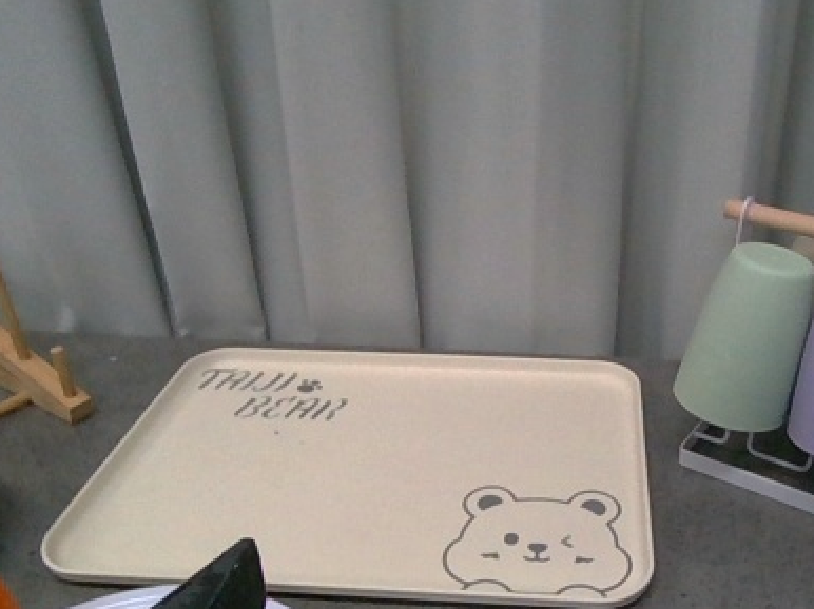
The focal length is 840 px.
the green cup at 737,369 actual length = 12.3 cm
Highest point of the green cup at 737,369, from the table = 16.3 cm
